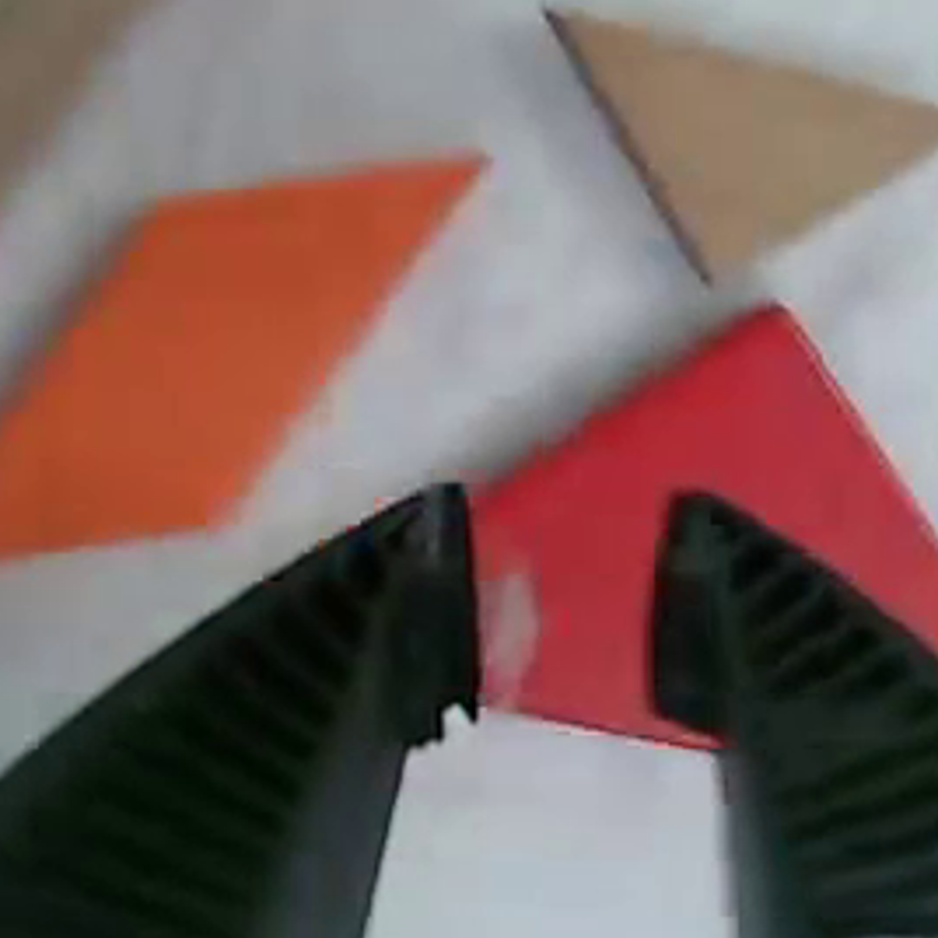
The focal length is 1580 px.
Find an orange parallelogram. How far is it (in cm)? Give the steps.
Pixel: (201, 355)
Endpoints: (86, 282), (288, 432)
Size in the image = √((288 − 86)² + (432 − 282)²) = 252 px
True size ≈ 2.9 cm
Distance from the camera = focal length × true size / size in the image = 1580 × 2.9 / 252 = 18.2 cm
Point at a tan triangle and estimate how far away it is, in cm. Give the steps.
Pixel: (754, 138)
Endpoints: (710, 277), (767, 57)
Size in the image = √((767 − 710)² + (277 − 57)²) = 227 px
True size ≈ 2.6 cm
Distance from the camera = focal length × true size / size in the image = 1580 × 2.6 / 227 = 18.1 cm
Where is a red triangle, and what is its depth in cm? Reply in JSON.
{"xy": [824, 477], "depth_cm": 18.3}
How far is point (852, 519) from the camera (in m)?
0.183
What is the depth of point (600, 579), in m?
0.182
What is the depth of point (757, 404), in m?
0.182
